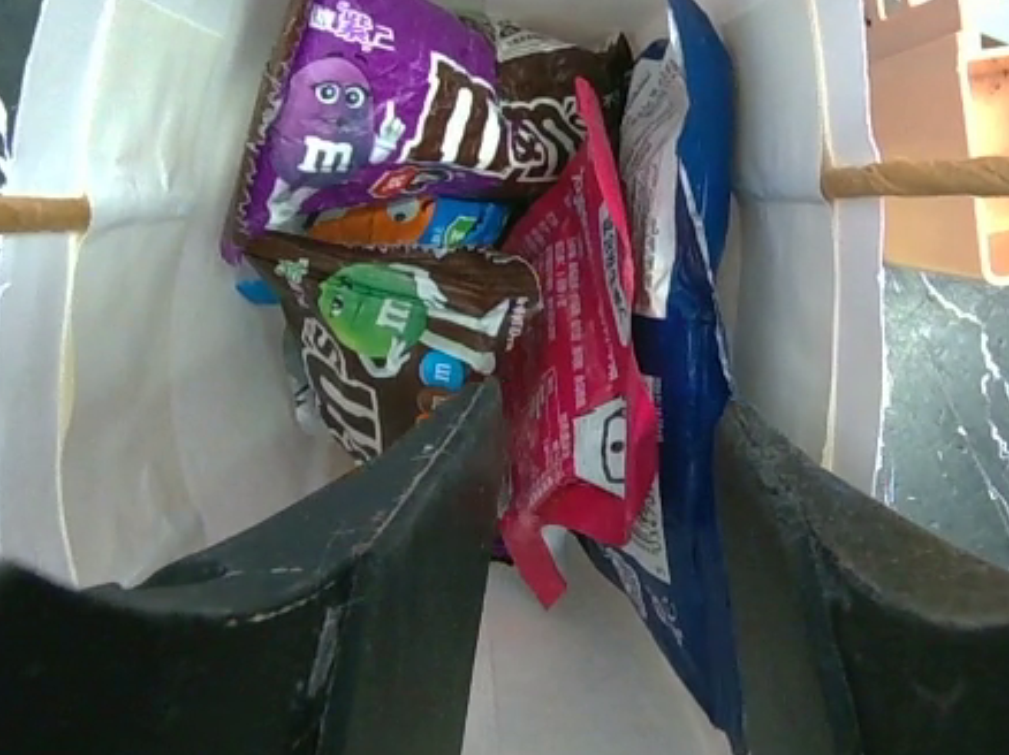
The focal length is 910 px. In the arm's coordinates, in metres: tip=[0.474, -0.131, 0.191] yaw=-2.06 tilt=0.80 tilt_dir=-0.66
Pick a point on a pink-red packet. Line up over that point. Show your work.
Pink-red packet: at (586, 360)
Where the gripper would land: (589, 390)
Error right in the picture ≈ 0.001 m
Error up in the picture ≈ 0.005 m
Picture right, in the arm's axes = (cos(yaw), sin(yaw)) = (cos(-2.06), sin(-2.06)) = (-0.470, -0.883)
Picture up, in the arm's axes = (-sin(yaw), cos(yaw)) = (0.883, -0.470)
Move = error right · picture right + error up · picture up = 0.001 · (-0.470, -0.883) + 0.005 · (0.883, -0.470) = (0.004, -0.003) m
Target = tip + move = (0.474, -0.131) + (0.004, -0.003) = (0.478, -0.134) m
Distance to move = √(0.004² + (-0.003)²) = 0.005 m
Lined up already (within 0.02 m)? 0.005 < 0.02, so yes
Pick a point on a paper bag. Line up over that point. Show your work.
Paper bag: at (125, 245)
Where the gripper would land: (589, 390)
Error right in the picture ≈ -0.071 m
Error up in the picture ≈ 0.028 m
Picture right, in the arm's axes = (cos(yaw), sin(yaw)) = (cos(-2.06), sin(-2.06)) = (-0.470, -0.883)
Picture up, in the arm's axes = (-sin(yaw), cos(yaw)) = (0.883, -0.470)
Move = error right · picture right + error up · picture up = -0.071 · (-0.470, -0.883) + 0.028 · (0.883, -0.470) = (0.058, 0.050) m
Target = tip + move = (0.474, -0.131) + (0.058, 0.050) = (0.532, -0.081) m
Distance to move = √(0.058² + 0.050²) = 0.077 m
Lined up already (within 0.02 m)? 0.077 ≥ 0.02, so no
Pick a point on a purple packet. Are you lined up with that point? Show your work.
Purple packet: at (367, 84)
Where the gripper would land: (589, 390)
Error right in the picture ≈ -0.039 m
Error up in the picture ≈ 0.055 m
Picture right, in the arm's axes = (cos(yaw), sin(yaw)) = (cos(-2.06), sin(-2.06)) = (-0.470, -0.883)
Picture up, in the arm's axes = (-sin(yaw), cos(yaw)) = (0.883, -0.470)
Move = error right · picture right + error up · picture up = -0.039 · (-0.470, -0.883) + 0.055 · (0.883, -0.470) = (0.067, 0.009) m
Target = tip + move = (0.474, -0.131) + (0.067, 0.009) = (0.541, -0.122) m
Distance to move = √(0.067² + 0.009²) = 0.068 m
Lined up (within 0.02 m)? 0.068 ≥ 0.02, so no
